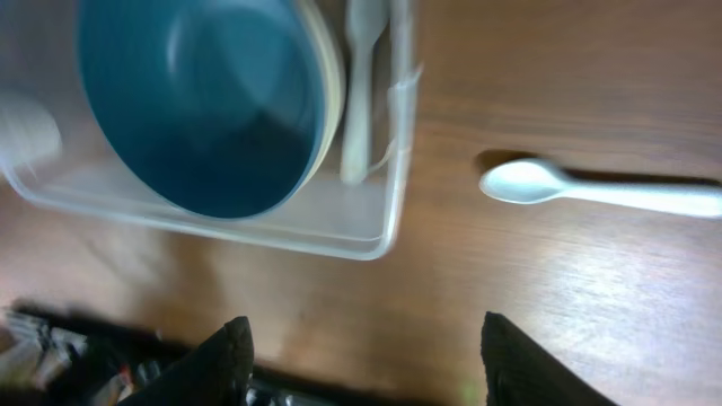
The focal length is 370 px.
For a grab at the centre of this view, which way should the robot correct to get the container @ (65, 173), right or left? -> Left
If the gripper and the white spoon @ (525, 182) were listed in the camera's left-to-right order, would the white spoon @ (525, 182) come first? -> No
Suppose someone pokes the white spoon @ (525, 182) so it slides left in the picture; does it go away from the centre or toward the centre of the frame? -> Toward the centre
